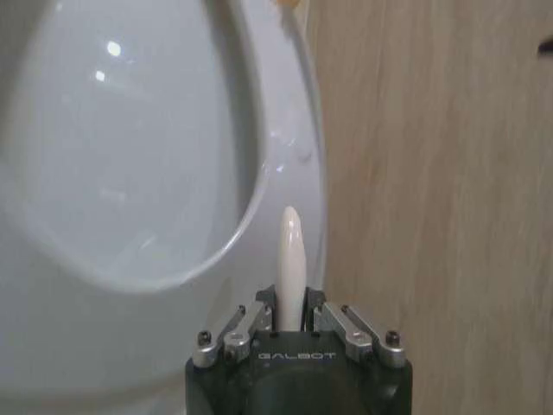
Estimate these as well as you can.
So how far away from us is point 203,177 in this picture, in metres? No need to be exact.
Approximately 0.30 metres.

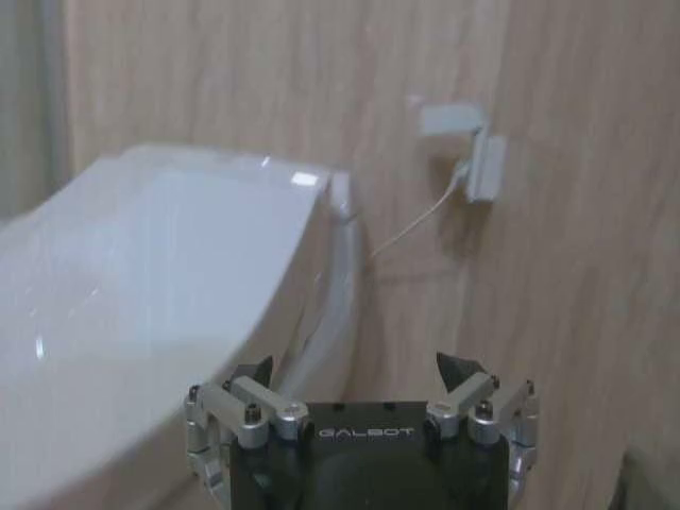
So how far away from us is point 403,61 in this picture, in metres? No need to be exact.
Approximately 0.72 metres.

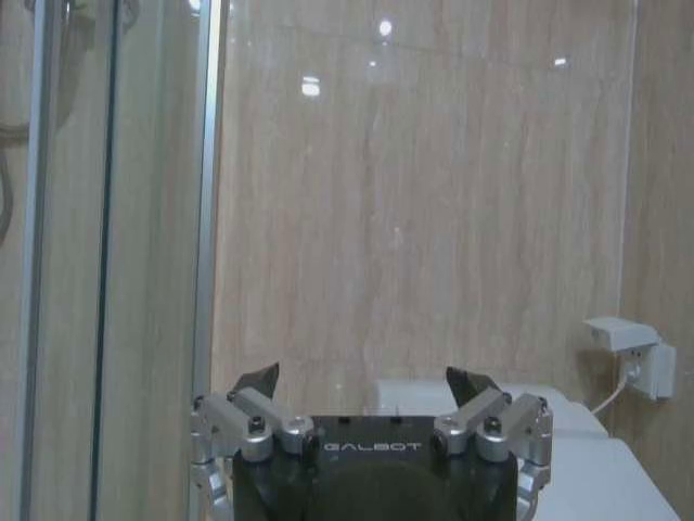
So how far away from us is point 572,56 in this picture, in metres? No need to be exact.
Approximately 0.93 metres.

